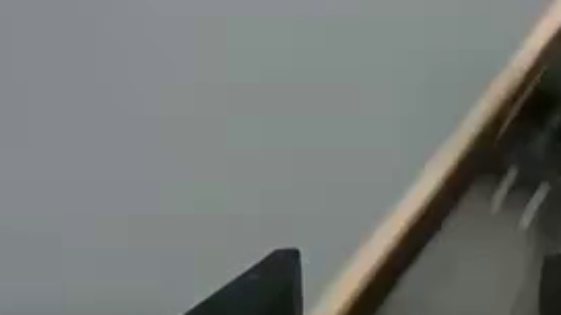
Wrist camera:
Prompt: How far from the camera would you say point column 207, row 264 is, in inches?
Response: 10.7 inches

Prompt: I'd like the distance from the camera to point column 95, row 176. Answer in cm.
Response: 23.7 centimetres

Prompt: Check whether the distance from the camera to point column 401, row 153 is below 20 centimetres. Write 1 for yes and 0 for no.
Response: 0

